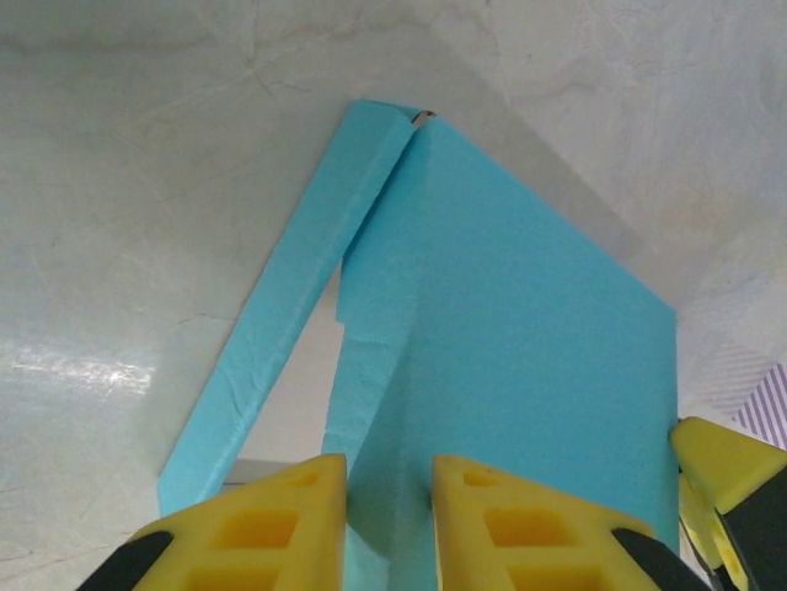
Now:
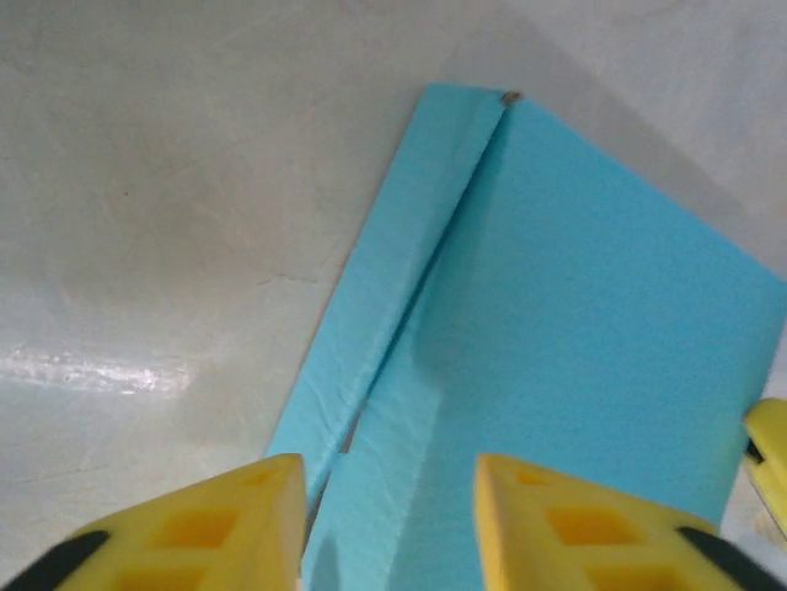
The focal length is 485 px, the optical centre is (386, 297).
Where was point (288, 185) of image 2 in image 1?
[209, 237]
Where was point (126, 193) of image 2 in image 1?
[53, 245]
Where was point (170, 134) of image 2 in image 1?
[97, 194]
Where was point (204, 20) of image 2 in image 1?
[132, 98]
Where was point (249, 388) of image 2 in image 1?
[169, 413]
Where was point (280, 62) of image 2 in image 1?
[204, 133]
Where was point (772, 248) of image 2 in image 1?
[665, 286]
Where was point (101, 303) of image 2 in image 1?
[26, 340]
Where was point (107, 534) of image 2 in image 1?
on the gripper
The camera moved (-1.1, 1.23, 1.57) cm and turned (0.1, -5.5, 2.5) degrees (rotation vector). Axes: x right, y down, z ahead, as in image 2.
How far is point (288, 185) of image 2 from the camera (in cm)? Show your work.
Match in image 1: (209, 237)
Lens distortion: small
Corrected for the turn = (209, 237) rotated by (-0.1, 5.5, -2.5) degrees = (258, 246)
Disparity in y = 246 - 185 = 61 px
Pixels from centre = 246 - 297 = -51 px
Depth = (focal length * move down - pixels from centre * move ahead) / disparity = (485 * 1.23 - (-51) * 1.57) / 61 = (596.55 - (-80.07)) / 61 = 676.62 / 61 = 11.1 cm
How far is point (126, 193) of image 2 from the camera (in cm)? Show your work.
Match in image 1: (53, 245)
Lens distortion: small
Corrected for the turn = (53, 245) rotated by (-0.1, 5.5, -2.5) degrees = (116, 262)
Disparity in y = 262 - 193 = 69 px
Pixels from centre = 262 - 297 = -35 px
Depth = (focal length * move down - pixels from centre * move ahead) / disparity = (485 * 1.23 - (-35) * 1.57) / 69 = (596.55 - (-54.95)) / 69 = 651.5 / 69 = 9.4 cm
